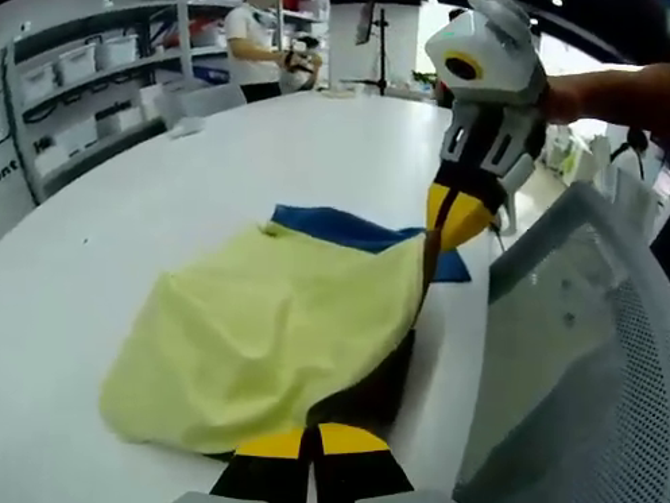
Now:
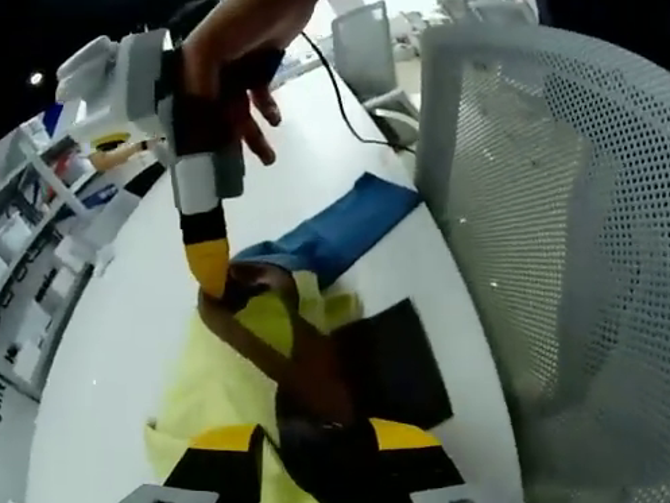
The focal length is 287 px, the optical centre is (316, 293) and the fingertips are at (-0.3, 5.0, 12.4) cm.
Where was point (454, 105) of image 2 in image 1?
[558, 239]
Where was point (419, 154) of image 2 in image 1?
[510, 251]
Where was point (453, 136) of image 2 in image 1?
[542, 256]
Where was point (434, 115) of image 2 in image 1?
[541, 233]
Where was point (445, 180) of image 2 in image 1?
[517, 278]
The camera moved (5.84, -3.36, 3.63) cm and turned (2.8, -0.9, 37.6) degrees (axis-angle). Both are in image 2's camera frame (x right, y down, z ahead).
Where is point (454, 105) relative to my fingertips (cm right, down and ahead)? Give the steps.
Match in image 1: (558, 239)
Lens distortion: too large to triangulate
Depth: about 18.7 cm
Right of the camera: about 11.9 cm
Down from the camera: about -16.2 cm
From the fingertips = (right, down, depth) - fingertips = (11.9, -16.2, 18.7) - (-0.3, 5.0, 12.4) = (12.2, -21.2, 6.3) cm
Between the fingers? no
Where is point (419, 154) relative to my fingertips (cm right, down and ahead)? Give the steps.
Match in image 1: (510, 251)
Lens distortion: too large to triangulate
Depth: about 25.4 cm
Right of the camera: about 10.5 cm
Down from the camera: about -14.2 cm
From the fingertips = (right, down, depth) - fingertips = (10.5, -14.2, 25.4) - (-0.3, 5.0, 12.4) = (10.8, -19.2, 13.0) cm
Between the fingers? no
